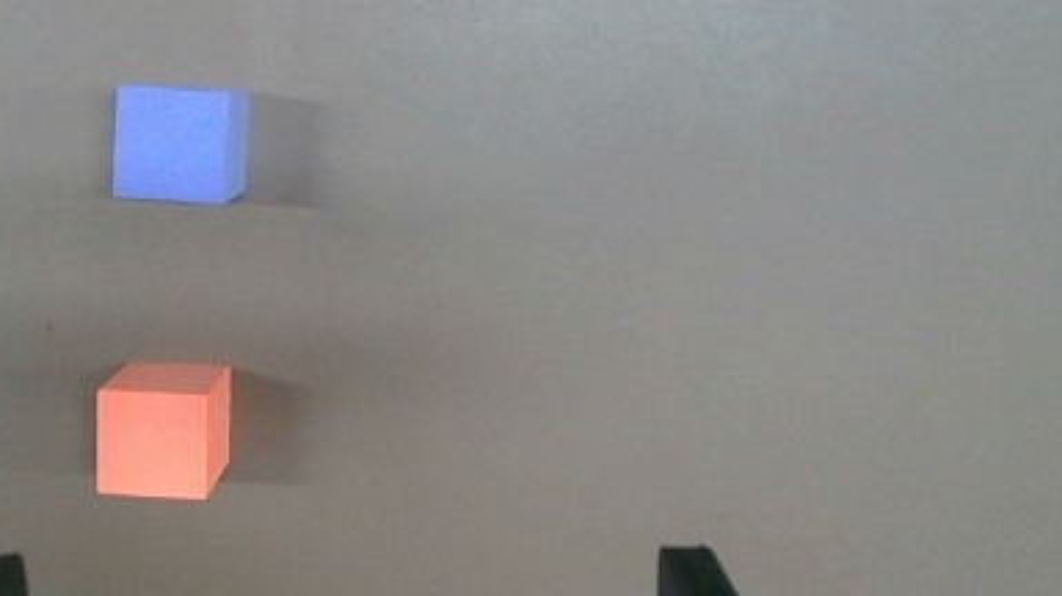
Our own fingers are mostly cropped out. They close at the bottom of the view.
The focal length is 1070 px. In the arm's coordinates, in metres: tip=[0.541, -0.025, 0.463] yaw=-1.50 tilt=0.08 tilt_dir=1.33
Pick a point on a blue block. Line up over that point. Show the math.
Blue block: pixel (177, 136)
Where the gripper would land: (447, 209)
Offset right in the picture ≈ -0.140 m
Offset up in the picture ≈ 0.048 m
Picture right, in the arm's axes = (cos(yaw), sin(yaw)) = (cos(-1.50), sin(-1.50)) = (0.071, -0.997)
Picture up, in the arm's axes = (-sin(yaw), cos(yaw)) = (0.997, 0.071)
Move = offset right × picture right + offset up × picture up = -0.140 × (0.071, -0.997) + 0.048 × (0.997, 0.071) = (0.038, 0.143) m
New position = tip + move = (0.541, -0.025) + (0.038, 0.143) = (0.579, 0.118) m
Length of the move = √(0.038² + 0.143²) = 0.148 m
Lined up already (within 0.02 m)? 0.148 ≥ 0.02, so no
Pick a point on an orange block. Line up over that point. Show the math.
Orange block: pixel (161, 412)
Where the gripper would land: (447, 209)
Offset right in the picture ≈ -0.157 m
Offset up in the picture ≈ -0.104 m
Picture right, in the arm's axes = (cos(yaw), sin(yaw)) = (cos(-1.50), sin(-1.50)) = (0.071, -0.997)
Picture up, in the arm's axes = (-sin(yaw), cos(yaw)) = (0.997, 0.071)
Move = offset right × picture right + offset up × picture up = -0.157 × (0.071, -0.997) + (-0.104) × (0.997, 0.071) = (-0.115, 0.149) m
New position = tip + move = (0.541, -0.025) + (-0.115, 0.149) = (0.426, 0.124) m
Length of the move = √((-0.115)² + 0.149²) = 0.188 m
Lined up already (within 0.02 m)? 0.188 ≥ 0.02, so no
